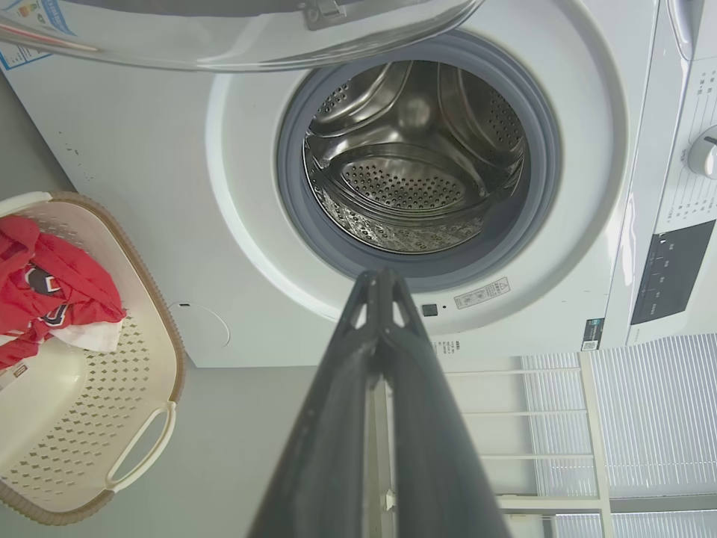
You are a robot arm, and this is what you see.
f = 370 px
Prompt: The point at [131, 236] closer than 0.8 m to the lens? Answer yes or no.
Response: Yes

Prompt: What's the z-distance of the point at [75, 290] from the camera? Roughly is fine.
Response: Around 0.41 m

